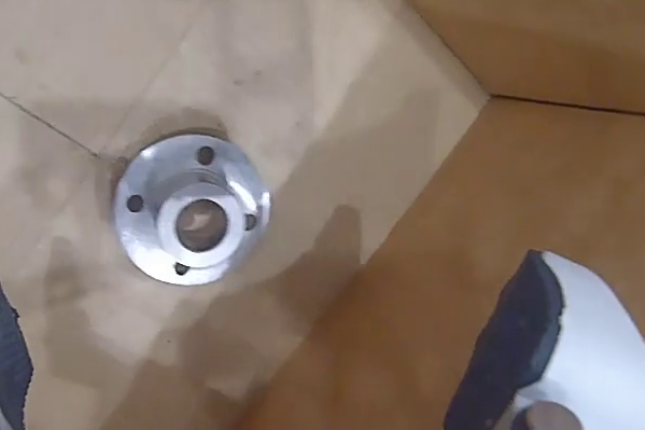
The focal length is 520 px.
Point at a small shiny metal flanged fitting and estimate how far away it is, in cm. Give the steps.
Pixel: (194, 204)
Edges: (131, 259), (245, 157)
Span in pixels = √((245 − 131)² + (259 − 157)²) = 153 px
True span ≈ 5.6 cm
Distance from the camera = focal length × true span / span in pixels = 520 × 5.6 / 153 = 19.0 cm
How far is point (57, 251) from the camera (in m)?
0.19
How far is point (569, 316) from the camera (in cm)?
8.9
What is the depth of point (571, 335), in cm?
8.7
